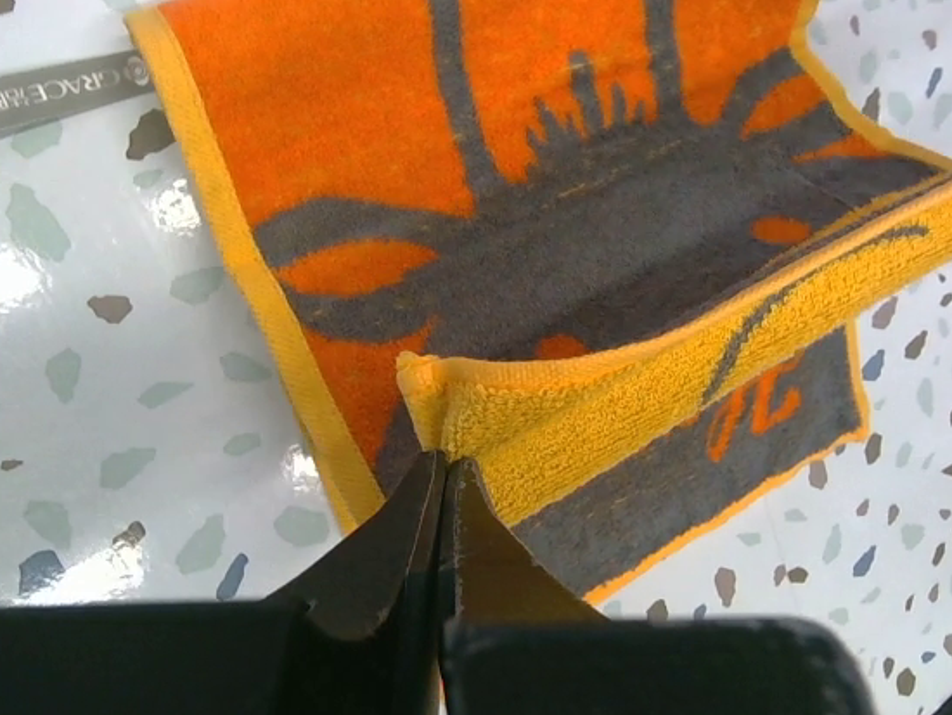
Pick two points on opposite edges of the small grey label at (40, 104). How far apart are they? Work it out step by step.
Physical size ~ 1.3 cm
Endpoints: (33, 72), (44, 122)
Size in pixels = sqrt((44 - 33)**2 + (122 - 72)**2) = 51 px
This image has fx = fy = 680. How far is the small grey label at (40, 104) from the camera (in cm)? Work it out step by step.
Depth = focal length * physical size / size in pixels = 680 * 1.3 / 51 = 17.3 cm
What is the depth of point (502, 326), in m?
0.22
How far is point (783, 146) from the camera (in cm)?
27.7
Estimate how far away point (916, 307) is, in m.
0.34
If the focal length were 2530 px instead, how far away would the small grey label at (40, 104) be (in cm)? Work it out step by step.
Depth = focal length * physical size / size in pixels = 2530 * 1.3 / 51 = 64.5 cm
